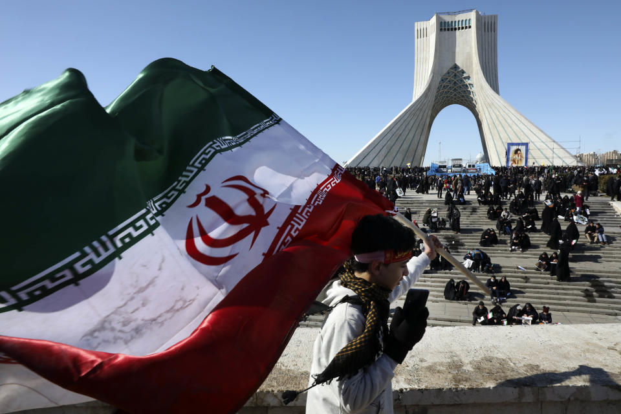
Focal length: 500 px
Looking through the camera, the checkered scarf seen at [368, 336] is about 143 centimeters away.
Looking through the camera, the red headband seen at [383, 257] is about 161 centimeters away.
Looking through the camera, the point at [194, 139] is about 196 centimeters away.
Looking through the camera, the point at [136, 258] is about 162 centimeters away.
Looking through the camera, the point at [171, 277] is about 165 centimeters away.
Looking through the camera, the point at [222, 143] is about 204 centimeters away.
